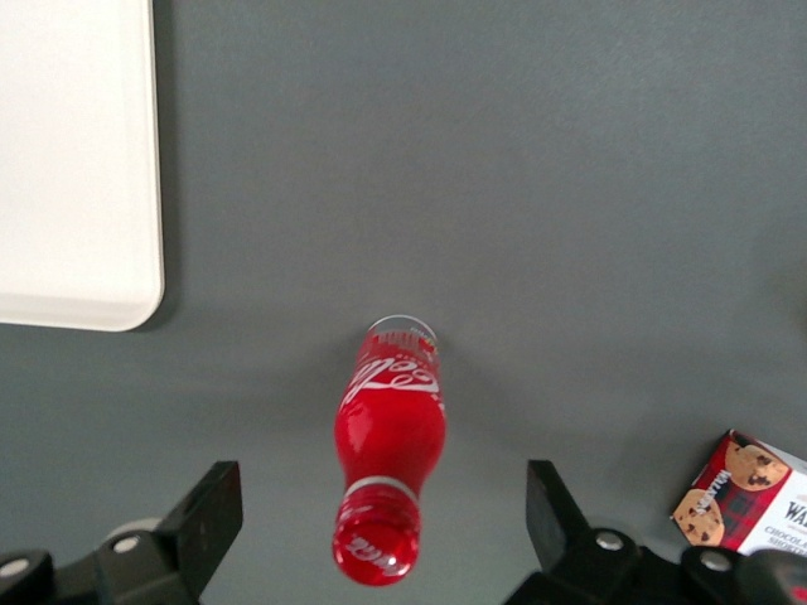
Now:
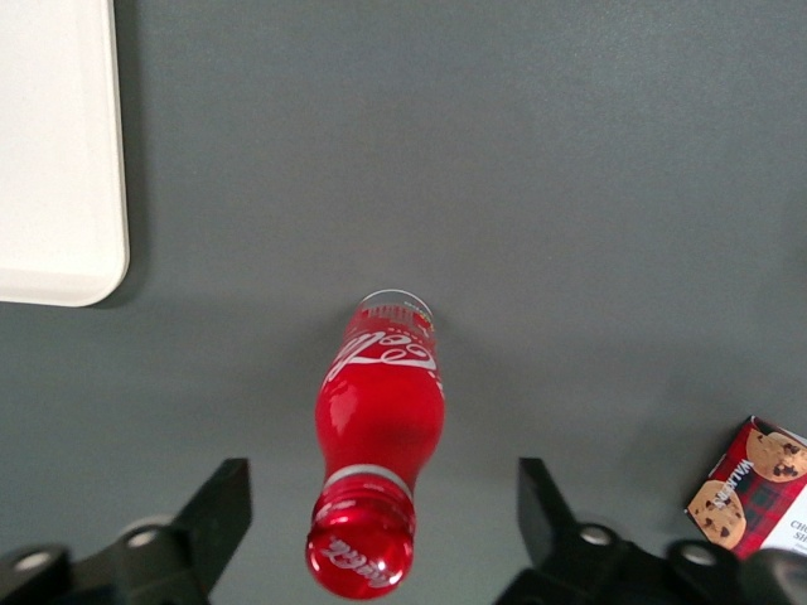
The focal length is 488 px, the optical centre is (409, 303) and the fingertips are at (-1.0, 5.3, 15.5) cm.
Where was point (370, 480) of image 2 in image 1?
[383, 489]
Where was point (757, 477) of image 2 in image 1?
[734, 486]
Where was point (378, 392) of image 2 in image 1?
[389, 414]
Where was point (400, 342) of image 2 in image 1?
[407, 368]
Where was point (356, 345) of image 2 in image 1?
[369, 371]
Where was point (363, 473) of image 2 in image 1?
[377, 483]
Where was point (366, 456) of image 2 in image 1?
[379, 469]
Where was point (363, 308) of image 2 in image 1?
[374, 333]
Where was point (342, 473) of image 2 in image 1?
[360, 483]
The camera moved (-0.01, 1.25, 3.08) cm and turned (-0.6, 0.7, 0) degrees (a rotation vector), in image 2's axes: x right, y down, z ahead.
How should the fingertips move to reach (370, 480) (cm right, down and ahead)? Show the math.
Match in image 1: (383, 489)
Lens distortion: small
Without the rotation = (383, 489) rotated by (0.6, -0.7, 0) degrees = (377, 483)
Disparity in x = 377 − 370 = 7 px, too small to triangulate
Depth by eye ≈ 13.6 cm
Right of the camera = (x − centre x) × depth ÷ focal length = (370 − 409) × 13.6 ÷ 488 = -1.1 cm
Down from the camera = (y − centre y) × depth ÷ focal length = (480 − 303) × 13.6 ÷ 488 = 4.9 cm
Offset = (right, down, depth) − fingertips = (-1.1, 4.9, 13.6) − (-1.0, 5.3, 15.5) = (-0.1, -0.4, -1.9) cm
Between the fingers? yes
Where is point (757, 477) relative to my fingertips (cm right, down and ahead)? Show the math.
Match in image 1: (734, 486)
Lens distortion: small
Without the rotation = (734, 486) rotated by (0.6, -0.7, 0) degrees = (724, 479)
Disparity in x = 724 − 757 = -33 px
Pixels from centre = 724 − 409 = 315 px
Depth = (focal length × move right − pixels from centre × move ahead) ÷ disparity = (488 × (-0.01) − 315 × 3.08) ÷ (-33) = (-4.88 − 970.2) ÷ (-33) = -975.08 ÷ (-33) = 29.5 cm
Right of the camera ≈ 21.3 cm
Down from the camera ≈ 10.7 cm
Offset = (right, down, depth) − fingertips = (21.3, 10.7, 29.5) − (-1.0, 5.3, 15.5) = (22.3, 5.4, 14.0) cm
Between the fingers? no
